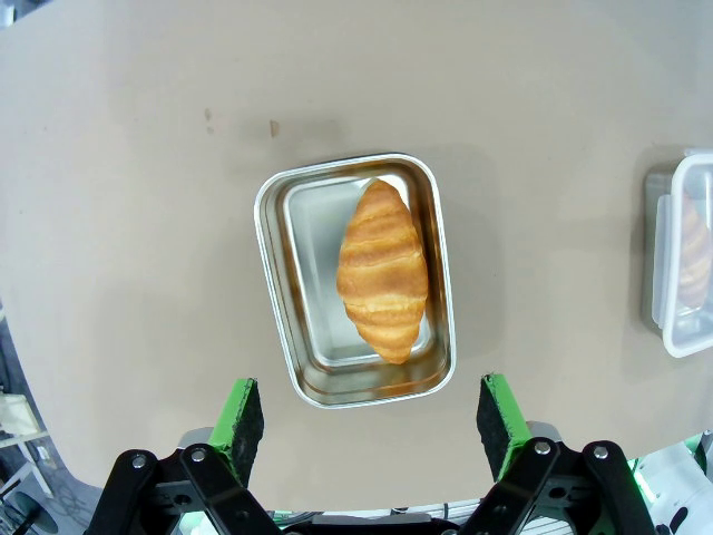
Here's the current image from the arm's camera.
(1) What's the distance to the surface at x=56, y=66 from the camera position in cm?
Solution: 28.5 centimeters
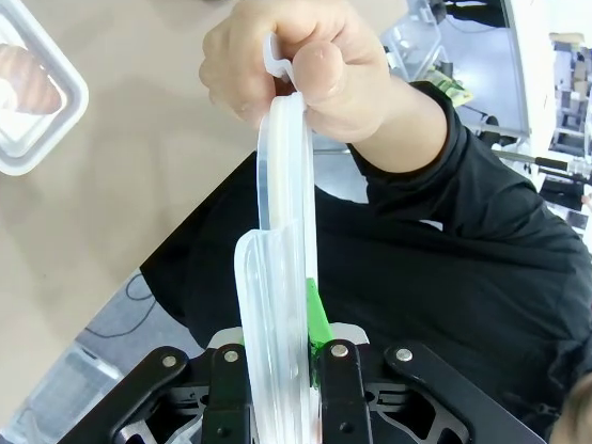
(2) What's the distance to the surface at x=326, y=265 from the camera position in cm?
Solution: 48.8 centimeters
